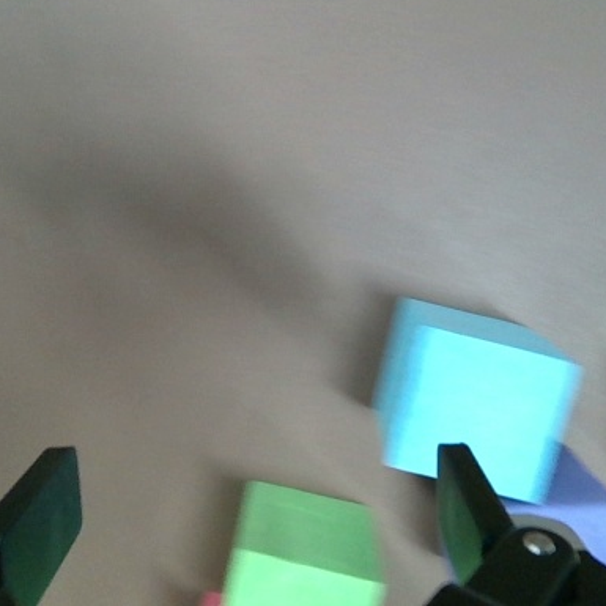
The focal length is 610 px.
- Which edge of the light blue cube at [469, 378], right or left as the camera sees it, should a person grab to hold it at the end farthest from the gripper?
- Right
- If the image is split into two equal columns numbered 0 and 1 from the left, which holds the light blue cube at [469, 378], column 0 or column 1?
- Column 1
